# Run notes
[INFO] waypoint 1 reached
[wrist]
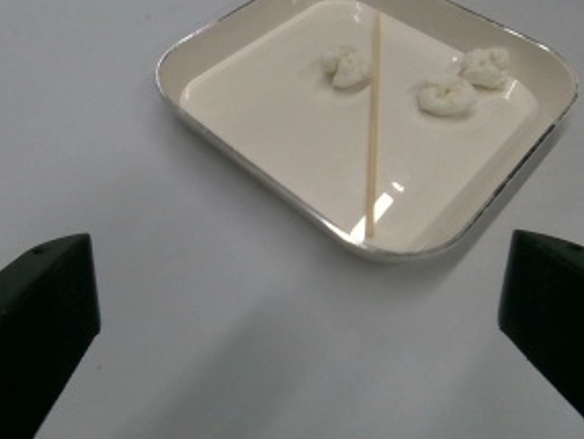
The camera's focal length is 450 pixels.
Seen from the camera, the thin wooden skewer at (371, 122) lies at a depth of 20.9 centimeters.
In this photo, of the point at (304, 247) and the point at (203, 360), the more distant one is the point at (304, 247).
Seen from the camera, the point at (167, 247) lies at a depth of 16.7 centimeters.
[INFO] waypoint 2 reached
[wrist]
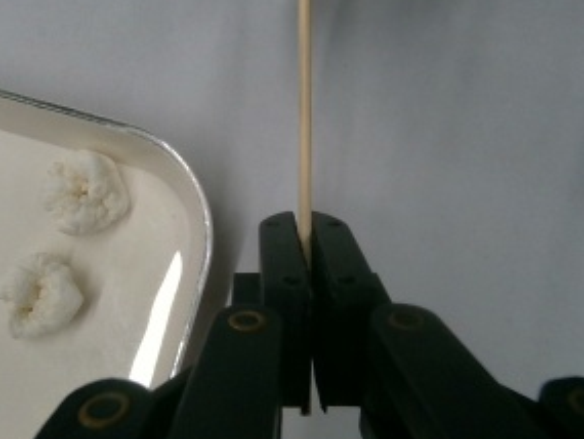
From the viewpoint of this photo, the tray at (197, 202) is 11.3 centimeters away.
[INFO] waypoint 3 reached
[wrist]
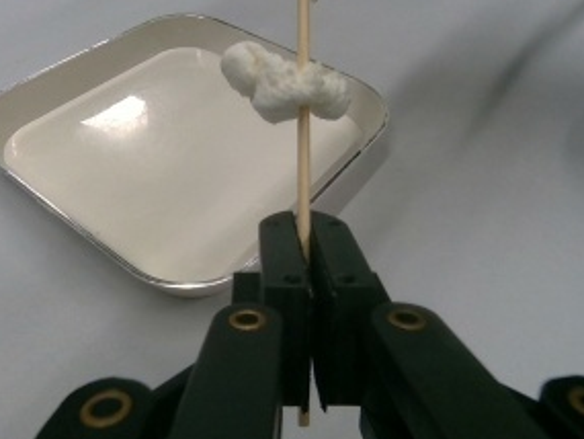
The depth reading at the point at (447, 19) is 32.6 centimeters.
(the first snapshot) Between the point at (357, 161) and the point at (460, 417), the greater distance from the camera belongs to the point at (357, 161).
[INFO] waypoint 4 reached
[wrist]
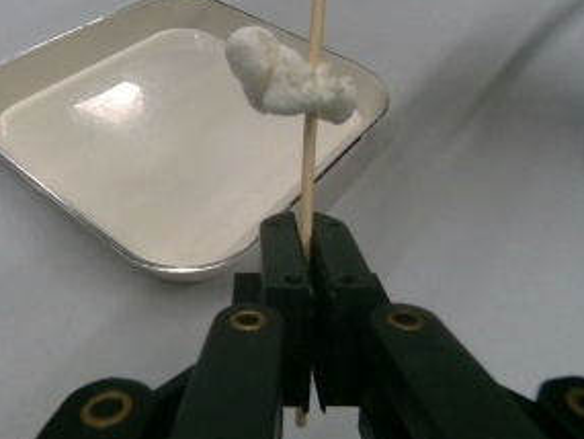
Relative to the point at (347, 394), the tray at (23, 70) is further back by 12.0 centimeters.
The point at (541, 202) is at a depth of 20.7 centimeters.
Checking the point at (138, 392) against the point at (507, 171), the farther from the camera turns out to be the point at (507, 171).
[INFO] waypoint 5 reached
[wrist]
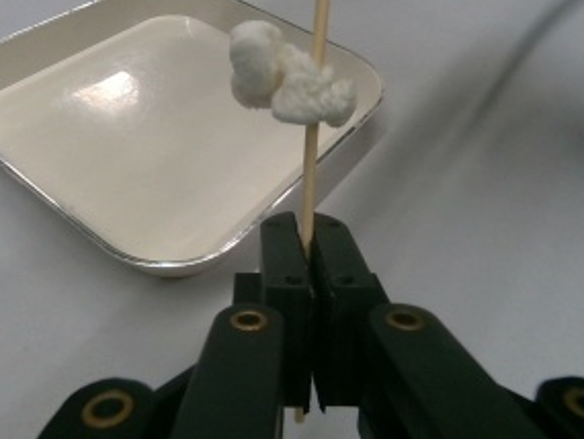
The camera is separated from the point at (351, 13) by 28.2 centimeters.
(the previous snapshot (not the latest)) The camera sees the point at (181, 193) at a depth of 17.9 centimeters.
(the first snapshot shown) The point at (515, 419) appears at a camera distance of 14.5 centimeters.
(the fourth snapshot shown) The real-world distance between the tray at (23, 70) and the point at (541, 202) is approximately 24.4 centimeters.
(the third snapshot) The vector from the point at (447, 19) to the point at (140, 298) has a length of 29.1 centimeters.
